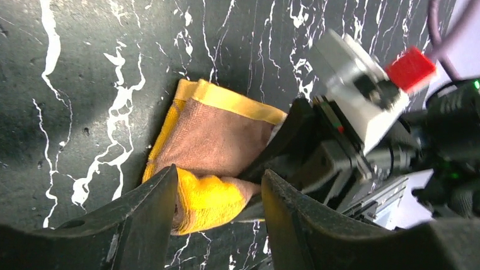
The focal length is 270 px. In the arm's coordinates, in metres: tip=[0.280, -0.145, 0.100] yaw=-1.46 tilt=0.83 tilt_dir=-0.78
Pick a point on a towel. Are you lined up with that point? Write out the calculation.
Towel: pixel (219, 124)
Spot straight below the gripper: (148, 129)
Offset right in the image ≈ 0.050 m
Offset up in the image ≈ -0.002 m
Image right, in the arm's axes = (cos(yaw), sin(yaw)) = (cos(-1.46), sin(-1.46)) = (0.111, -0.994)
Image up, in the arm's axes = (-sin(yaw), cos(yaw)) = (0.994, 0.111)
Move = offset right * image right + offset up * image up = 0.050 * (0.111, -0.994) + (-0.002) * (0.994, 0.111) = (0.004, -0.050) m
Target = tip + move = (0.280, -0.145) + (0.004, -0.050) = (0.284, -0.195) m
Length of the move = sqrt(0.004^2 + (-0.050)^2) = 0.050 m
Lined up (within 0.02 m)? 0.050 >= 0.02, so no
